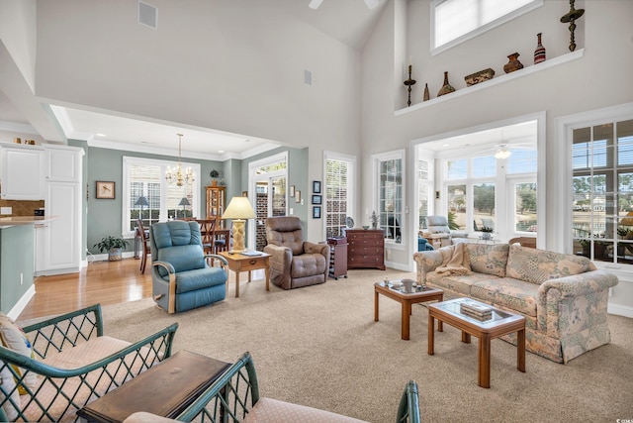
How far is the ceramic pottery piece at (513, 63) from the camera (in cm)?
428.9
